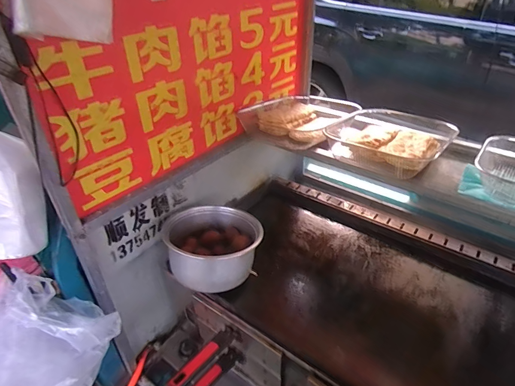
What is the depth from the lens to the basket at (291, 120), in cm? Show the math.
Opposite edges: (238, 111), (358, 110)
Actual size parallel to the image plane ≈ 37.5 cm
Size in the image = sqrt((358 - 238)^2 + (111 - 110)^2) = 120 px
Focal length ≈ 340 px
Depth = focal length * actual size / size in the image = 340 * 37.5 / 120 = 106.2 cm
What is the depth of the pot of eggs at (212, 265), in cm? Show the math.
Opposite edges: (161, 236), (263, 236)
Actual size parallel to the image plane ≈ 26.6 cm
Size in the image = 263 - 161 = 102 px
Depth = focal length * actual size / size in the image = 340 * 26.6 / 102 = 88.7 cm
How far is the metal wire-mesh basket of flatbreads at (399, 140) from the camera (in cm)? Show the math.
Opposite edges: (324, 128), (442, 153)
Actual size parallel to the image plane ≈ 33.0 cm
Size in the image = sqrt((442 - 324)^2 + (153 - 128)^2) = 121 px
Depth = focal length * actual size / size in the image = 340 * 33.0 / 121 = 92.7 cm
